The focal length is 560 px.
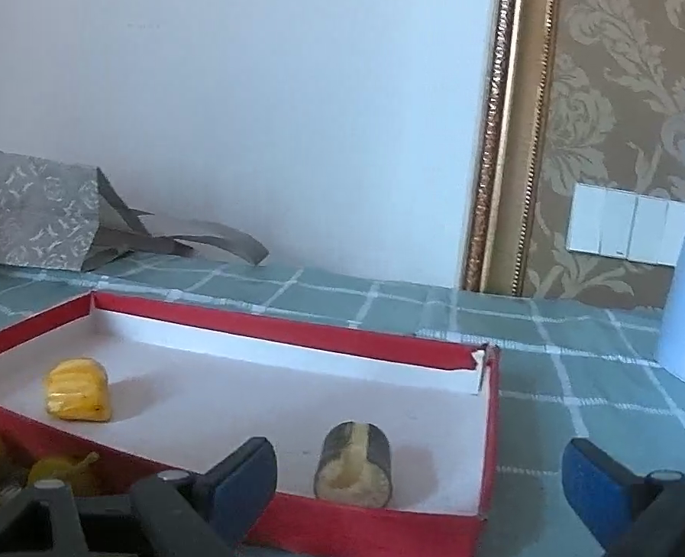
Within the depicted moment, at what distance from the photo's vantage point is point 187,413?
32.4cm

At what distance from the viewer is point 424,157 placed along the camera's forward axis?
800 mm

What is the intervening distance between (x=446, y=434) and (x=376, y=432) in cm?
7.4

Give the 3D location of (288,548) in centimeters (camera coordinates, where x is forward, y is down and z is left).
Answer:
(21.5, 11.0, 2.5)

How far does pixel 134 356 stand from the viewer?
39.7 cm

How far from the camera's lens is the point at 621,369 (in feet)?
1.47

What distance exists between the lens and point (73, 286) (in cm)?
55.5

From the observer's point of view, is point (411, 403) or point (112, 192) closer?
point (411, 403)

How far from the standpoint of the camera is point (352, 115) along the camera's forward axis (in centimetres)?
80.6

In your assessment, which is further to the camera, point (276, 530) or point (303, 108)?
point (303, 108)

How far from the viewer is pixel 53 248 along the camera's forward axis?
57.6 centimetres

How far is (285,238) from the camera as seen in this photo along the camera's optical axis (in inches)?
33.82

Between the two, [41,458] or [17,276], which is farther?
[17,276]

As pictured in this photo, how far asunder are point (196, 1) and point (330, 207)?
400 millimetres

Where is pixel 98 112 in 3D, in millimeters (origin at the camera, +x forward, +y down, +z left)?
(871, -278, 415)

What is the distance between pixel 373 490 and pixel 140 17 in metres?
0.86

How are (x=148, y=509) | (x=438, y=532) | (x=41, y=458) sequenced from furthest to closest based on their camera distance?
1. (x=41, y=458)
2. (x=438, y=532)
3. (x=148, y=509)

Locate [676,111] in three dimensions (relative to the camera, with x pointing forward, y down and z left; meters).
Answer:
(0.640, -0.230, -0.435)

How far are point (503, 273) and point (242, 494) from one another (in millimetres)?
645

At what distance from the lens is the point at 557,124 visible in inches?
26.49

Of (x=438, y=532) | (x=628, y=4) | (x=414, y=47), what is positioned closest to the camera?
(x=438, y=532)

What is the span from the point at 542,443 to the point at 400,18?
652 millimetres

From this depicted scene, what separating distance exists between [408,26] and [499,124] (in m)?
0.22
